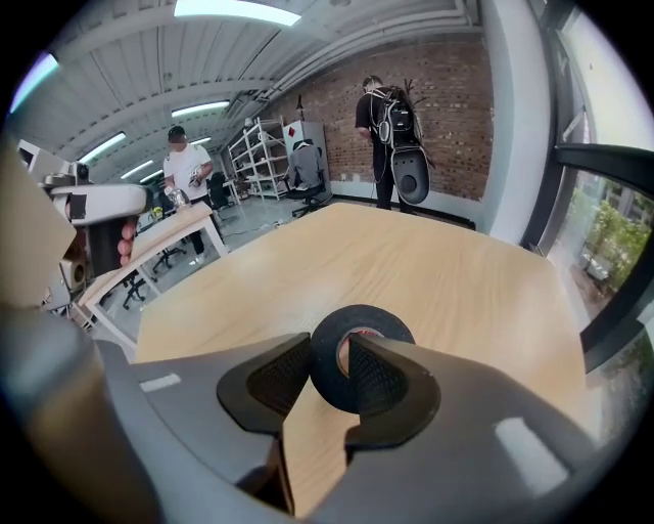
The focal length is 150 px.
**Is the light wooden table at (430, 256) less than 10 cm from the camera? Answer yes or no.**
no

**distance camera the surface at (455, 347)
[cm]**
11.2 cm

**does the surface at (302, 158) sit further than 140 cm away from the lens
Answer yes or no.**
yes

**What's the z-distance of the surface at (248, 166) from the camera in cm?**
385.4 cm

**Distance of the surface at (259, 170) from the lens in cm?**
414.1 cm

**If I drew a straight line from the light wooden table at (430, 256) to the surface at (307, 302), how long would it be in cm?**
20.3 cm

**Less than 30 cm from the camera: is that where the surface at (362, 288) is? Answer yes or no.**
yes

